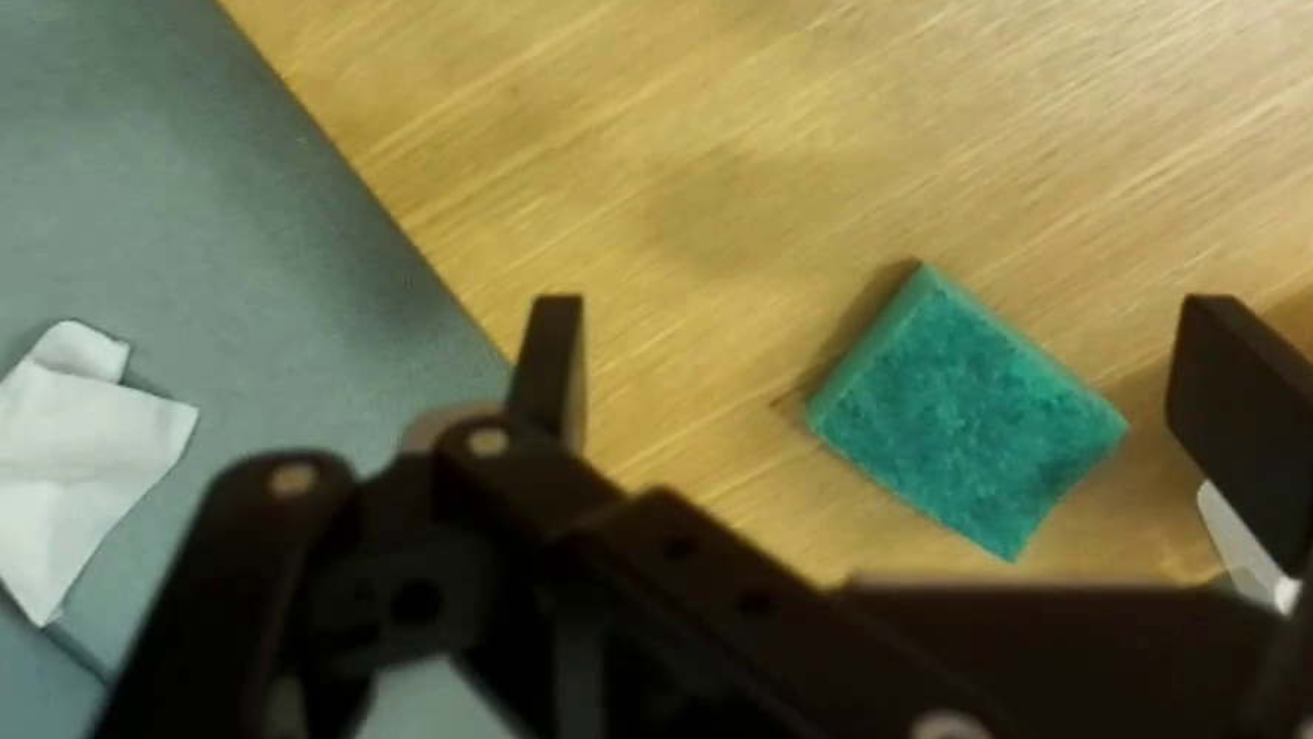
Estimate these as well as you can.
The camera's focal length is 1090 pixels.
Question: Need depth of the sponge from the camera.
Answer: 13.4 inches

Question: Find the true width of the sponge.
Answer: 3.5 inches

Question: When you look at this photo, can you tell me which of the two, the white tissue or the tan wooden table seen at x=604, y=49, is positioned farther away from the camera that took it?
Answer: the white tissue

